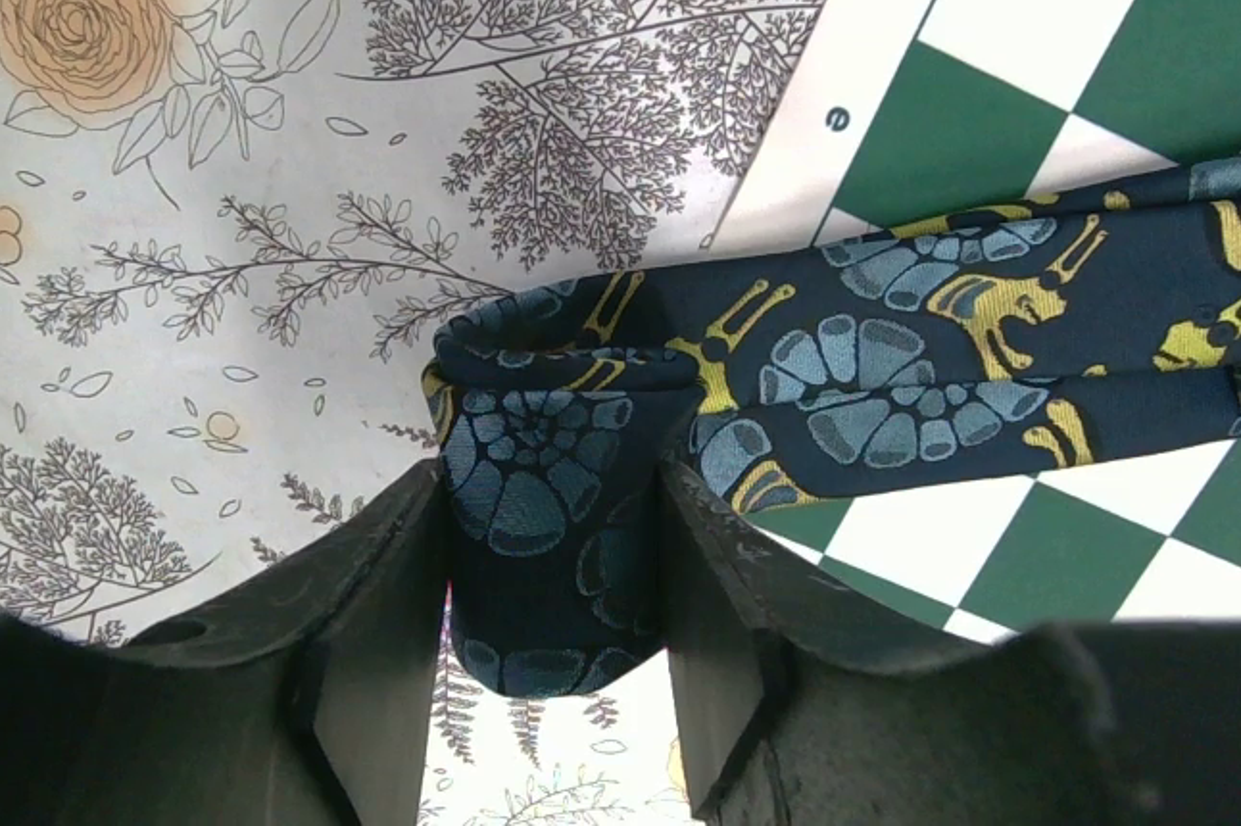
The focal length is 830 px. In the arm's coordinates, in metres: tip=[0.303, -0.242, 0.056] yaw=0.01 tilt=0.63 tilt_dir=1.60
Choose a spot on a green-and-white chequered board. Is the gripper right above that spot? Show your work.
Green-and-white chequered board: pixel (1119, 39)
Where the gripper would land: (552, 477)
Offset right in the picture ≈ 0.115 m
Offset up in the picture ≈ 0.081 m
Picture right, in the arm's axes = (cos(yaw), sin(yaw)) = (cos(0.01), sin(0.01)) = (1.000, 0.010)
Picture up, in the arm's axes = (-sin(yaw), cos(yaw)) = (-0.010, 1.000)
Move = offset right · picture right + offset up · picture up = 0.115 · (1.000, 0.010) + 0.081 · (-0.010, 1.000) = (0.114, 0.082) m
Target = tip + move = (0.303, -0.242) + (0.114, 0.082) = (0.417, -0.160) m
Distance to move = √(0.114² + 0.082²) = 0.140 m
Lined up (within 0.02 m)? 0.140 ≥ 0.02, so no
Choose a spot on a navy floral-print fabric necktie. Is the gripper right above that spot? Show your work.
Navy floral-print fabric necktie: pixel (1122, 317)
Where the gripper would land: (552, 477)
Offset right in the picture ≈ 0.119 m
Offset up in the picture ≈ 0.025 m
Picture right, in the arm's axes = (cos(yaw), sin(yaw)) = (cos(0.01), sin(0.01)) = (1.000, 0.010)
Picture up, in the arm's axes = (-sin(yaw), cos(yaw)) = (-0.010, 1.000)
Move = offset right · picture right + offset up · picture up = 0.119 · (1.000, 0.010) + 0.025 · (-0.010, 1.000) = (0.119, 0.026) m
Target = tip + move = (0.303, -0.242) + (0.119, 0.026) = (0.422, -0.216) m
Distance to move = √(0.119² + 0.026²) = 0.122 m
Lined up (within 0.02 m)? 0.122 ≥ 0.02, so no
